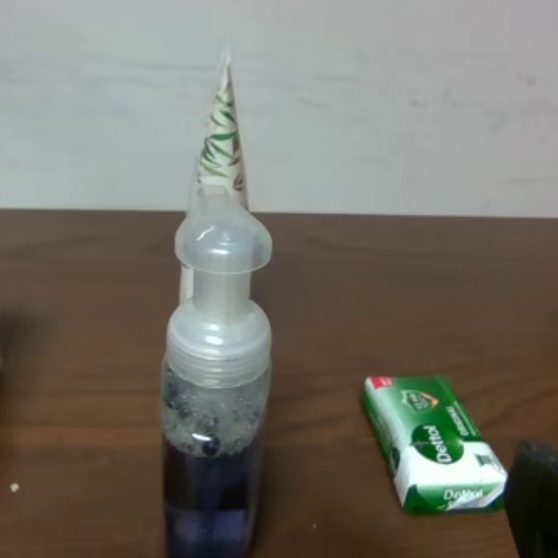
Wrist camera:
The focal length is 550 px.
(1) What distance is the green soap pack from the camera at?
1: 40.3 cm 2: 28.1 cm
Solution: 2
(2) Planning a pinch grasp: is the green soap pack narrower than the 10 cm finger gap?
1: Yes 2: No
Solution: 1
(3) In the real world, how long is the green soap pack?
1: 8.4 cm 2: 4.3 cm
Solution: 1
